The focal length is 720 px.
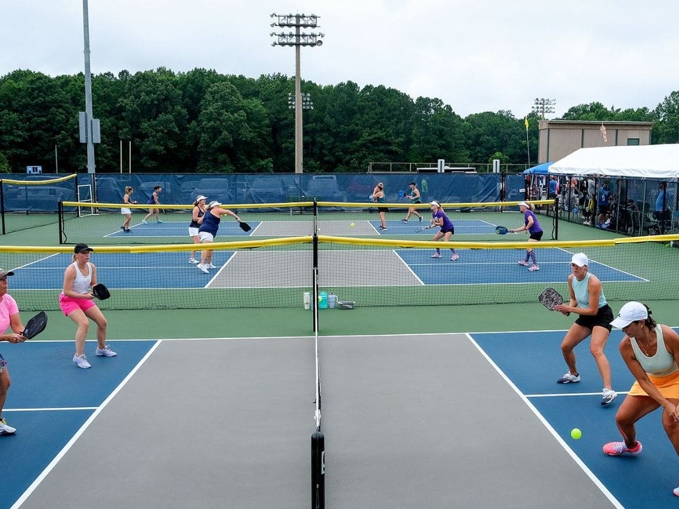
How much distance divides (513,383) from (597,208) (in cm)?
2160

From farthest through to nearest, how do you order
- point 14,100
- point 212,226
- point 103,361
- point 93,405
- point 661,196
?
point 14,100
point 661,196
point 212,226
point 103,361
point 93,405

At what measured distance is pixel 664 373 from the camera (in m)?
6.29

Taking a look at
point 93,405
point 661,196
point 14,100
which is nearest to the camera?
point 93,405

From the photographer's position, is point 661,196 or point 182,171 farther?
point 182,171

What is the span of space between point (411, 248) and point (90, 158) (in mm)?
19056

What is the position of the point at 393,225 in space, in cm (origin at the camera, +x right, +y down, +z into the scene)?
(219, -117, 2905)

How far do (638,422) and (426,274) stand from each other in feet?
31.7

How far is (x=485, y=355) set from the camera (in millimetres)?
10499

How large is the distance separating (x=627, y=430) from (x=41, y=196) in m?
32.9

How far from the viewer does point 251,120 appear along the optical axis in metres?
76.5

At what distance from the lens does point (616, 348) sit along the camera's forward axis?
35.7ft

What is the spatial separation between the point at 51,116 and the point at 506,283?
198 feet

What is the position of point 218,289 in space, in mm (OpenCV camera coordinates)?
(-2633, 769, 15569)

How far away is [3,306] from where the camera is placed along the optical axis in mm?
7247

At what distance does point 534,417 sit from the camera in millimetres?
8085

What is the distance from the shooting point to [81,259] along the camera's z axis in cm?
975

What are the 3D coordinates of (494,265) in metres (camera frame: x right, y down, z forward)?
(4.11, 0.29, 18.98)

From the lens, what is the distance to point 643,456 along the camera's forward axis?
710cm

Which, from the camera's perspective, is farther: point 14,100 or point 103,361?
point 14,100

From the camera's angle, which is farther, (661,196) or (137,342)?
(661,196)

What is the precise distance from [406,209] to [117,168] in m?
43.8

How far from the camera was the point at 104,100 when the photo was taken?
241 feet
